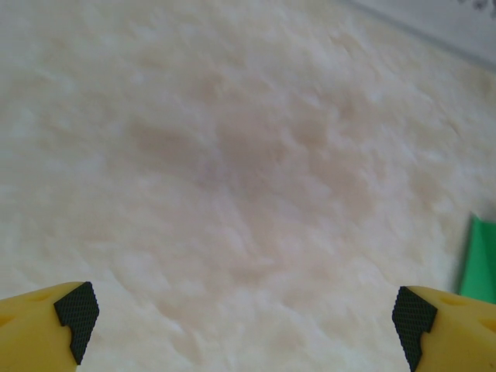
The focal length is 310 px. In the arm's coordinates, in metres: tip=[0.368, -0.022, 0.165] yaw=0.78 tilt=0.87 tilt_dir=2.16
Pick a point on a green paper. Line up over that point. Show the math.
Green paper: at (477, 286)
Going straight down, the gripper lands at: (199, 308)
Gap right in the picture ≈ 0.254 m
Gap up in the picture ≈ 0.020 m
Picture right, in the arm's axes = (cos(yaw), sin(yaw)) = (cos(0.78), sin(0.78)) = (0.711, 0.703)
Picture up, in the arm's axes = (-sin(yaw), cos(yaw)) = (-0.703, 0.711)
Move = gap right * picture right + gap up * picture up = 0.254 * (0.711, 0.703) + 0.020 * (-0.703, 0.711) = (0.167, 0.193) m
Goal = tip + move = (0.368, -0.022) + (0.167, 0.193) = (0.535, 0.171) m
Distance to move = sqrt(0.167^2 + 0.193^2) = 0.255 m
Already lined up (within 0.02 m)? 0.255 >= 0.02, so no
